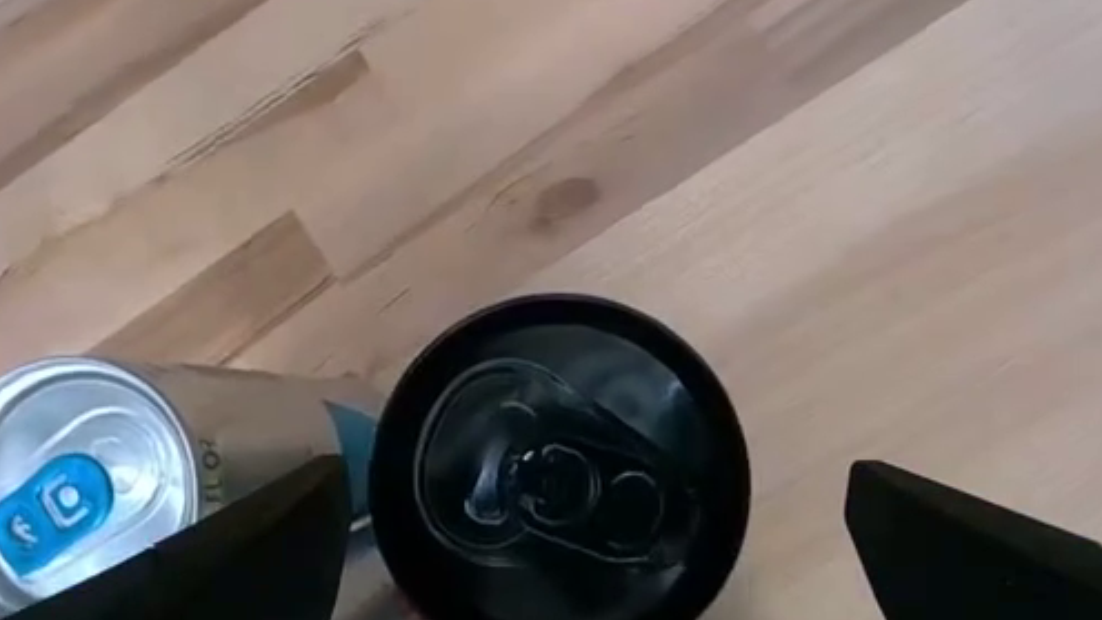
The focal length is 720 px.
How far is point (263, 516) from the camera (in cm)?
8.2
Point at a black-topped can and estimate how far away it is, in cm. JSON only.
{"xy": [558, 476], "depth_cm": 10.4}
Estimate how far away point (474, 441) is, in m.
0.106
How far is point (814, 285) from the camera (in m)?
0.255
